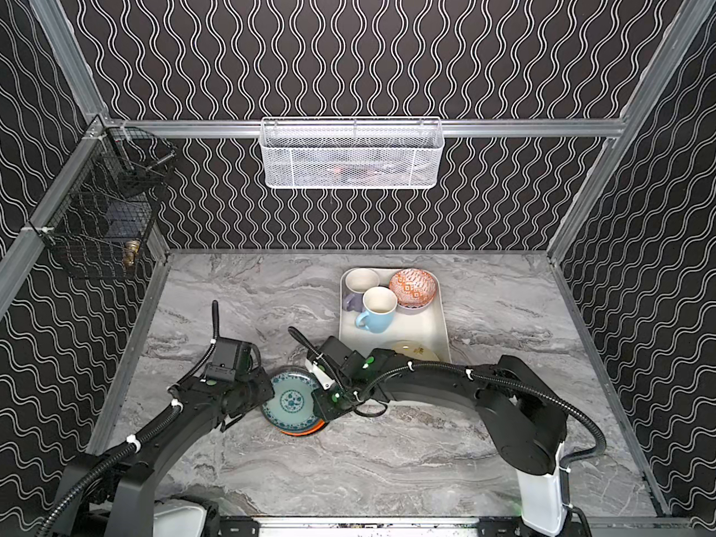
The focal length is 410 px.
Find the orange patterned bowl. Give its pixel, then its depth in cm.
(412, 287), 108.6 cm
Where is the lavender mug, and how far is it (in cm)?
(353, 303), 105.7 cm
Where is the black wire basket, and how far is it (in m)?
(97, 225), 0.948 m
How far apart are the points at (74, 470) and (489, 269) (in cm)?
107.6
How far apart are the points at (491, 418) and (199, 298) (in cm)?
86.0
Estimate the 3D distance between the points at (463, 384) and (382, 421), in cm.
40.4
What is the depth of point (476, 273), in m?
1.182
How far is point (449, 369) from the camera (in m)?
0.583
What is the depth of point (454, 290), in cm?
113.7
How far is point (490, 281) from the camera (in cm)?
116.6
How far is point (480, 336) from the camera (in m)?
1.050
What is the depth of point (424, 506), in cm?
80.0
